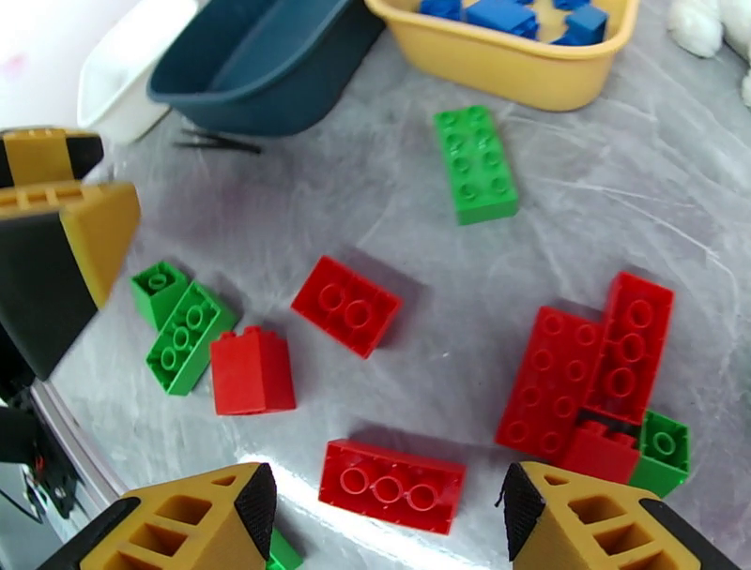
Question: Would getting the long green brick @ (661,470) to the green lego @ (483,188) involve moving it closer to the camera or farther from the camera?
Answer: farther

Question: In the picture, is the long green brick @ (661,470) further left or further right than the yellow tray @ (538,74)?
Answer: right

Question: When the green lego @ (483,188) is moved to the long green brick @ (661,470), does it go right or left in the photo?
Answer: right

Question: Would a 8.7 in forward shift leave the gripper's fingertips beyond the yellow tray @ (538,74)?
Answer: yes

